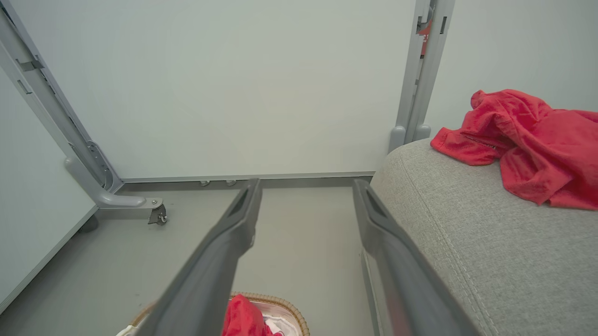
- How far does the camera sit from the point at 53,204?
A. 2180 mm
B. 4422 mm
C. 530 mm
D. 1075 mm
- C
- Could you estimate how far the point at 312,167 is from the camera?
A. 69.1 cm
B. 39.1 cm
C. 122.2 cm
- A
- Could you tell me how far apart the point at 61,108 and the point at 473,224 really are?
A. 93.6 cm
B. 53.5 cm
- A
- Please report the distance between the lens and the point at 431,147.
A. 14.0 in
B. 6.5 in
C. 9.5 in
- A
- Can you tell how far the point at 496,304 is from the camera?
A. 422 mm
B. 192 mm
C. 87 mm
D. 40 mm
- B
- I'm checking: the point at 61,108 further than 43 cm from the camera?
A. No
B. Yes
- B
